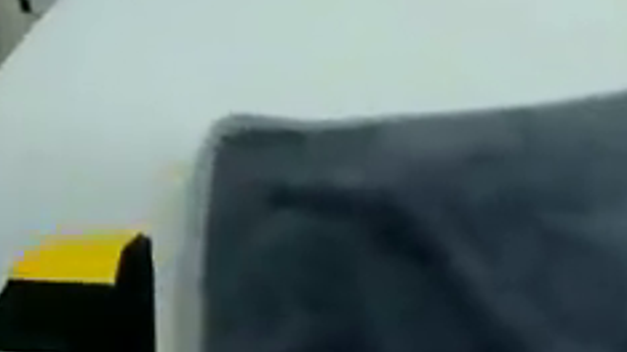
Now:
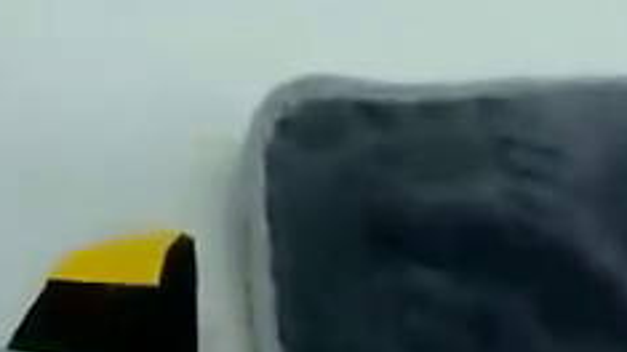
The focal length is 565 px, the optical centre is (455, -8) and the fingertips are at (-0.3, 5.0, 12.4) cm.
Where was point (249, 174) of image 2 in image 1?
[197, 199]
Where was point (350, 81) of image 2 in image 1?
[280, 119]
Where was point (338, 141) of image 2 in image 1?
[271, 161]
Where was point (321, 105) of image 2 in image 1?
[255, 137]
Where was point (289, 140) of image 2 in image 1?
[238, 162]
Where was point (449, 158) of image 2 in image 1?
[365, 175]
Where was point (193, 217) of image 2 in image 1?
[157, 231]
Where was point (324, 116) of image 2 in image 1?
[263, 147]
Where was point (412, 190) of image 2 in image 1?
[332, 204]
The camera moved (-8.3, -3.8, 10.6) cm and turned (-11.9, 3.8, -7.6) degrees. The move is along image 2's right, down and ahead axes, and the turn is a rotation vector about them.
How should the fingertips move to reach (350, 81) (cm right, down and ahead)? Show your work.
Match in image 1: (280, 119)
Lens distortion: too large to triangulate
Depth ≈ 19.9 cm
Right of the camera = (x − centre x) × depth / focal length = (350 − 455) × 19.9 / 565 = -3.7 cm
Down from the camera = (y − centre y) × depth / focal length = (81 − (-8)) × 19.9 / 565 = 3.1 cm
Offset = (right, down, depth) − fingertips = (-3.7, 3.1, 19.9) − (-0.3, 5.0, 12.4) = (-3.4, -1.9, 7.5) cm
Between the fingers? no
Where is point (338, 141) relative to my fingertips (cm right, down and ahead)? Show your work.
Match in image 1: (271, 161)
Lens distortion: significant, but it mostly cancels in the depth
With the camera's turn undone = (271, 161) rotated by (11.9, -3.8, 7.6) degrees = (223, 14)
Disparity in y = 14 − 141 = -127 px
Pixels from centre = 14 − (-8) = 22 px
Depth = (focal length × move down − pixels from centre × move ahead) / disparity = (565 × (-3.8) − 22 × 10.6) / (-127) = (-2147 − 233.2) / (-127) = -2380.2 / (-127) = 18.7 cm
Right of the camera ≈ -4.0 cm
Down from the camera ≈ 5.1 cm
Offset = (right, down, depth) − fingertips = (-4.0, 5.1, 18.7) − (-0.3, 5.0, 12.4) = (-3.7, 0.1, 6.3) cm
Between the fingers? no
